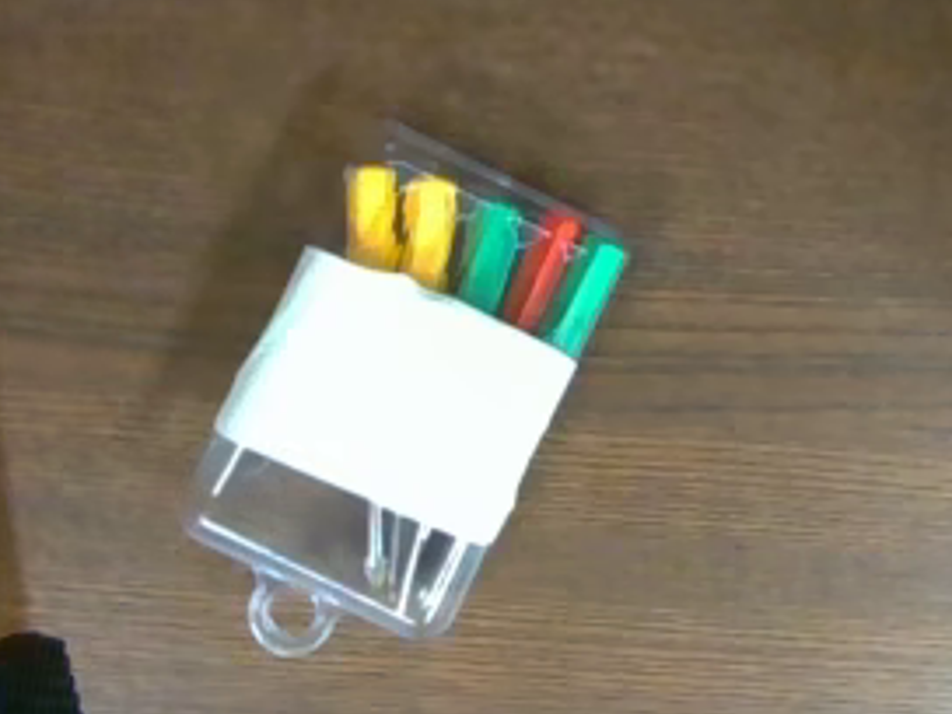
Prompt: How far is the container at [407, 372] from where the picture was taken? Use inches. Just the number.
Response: 10.4

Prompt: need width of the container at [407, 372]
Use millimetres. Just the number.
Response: 68

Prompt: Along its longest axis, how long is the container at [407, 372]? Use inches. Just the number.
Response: 5.3

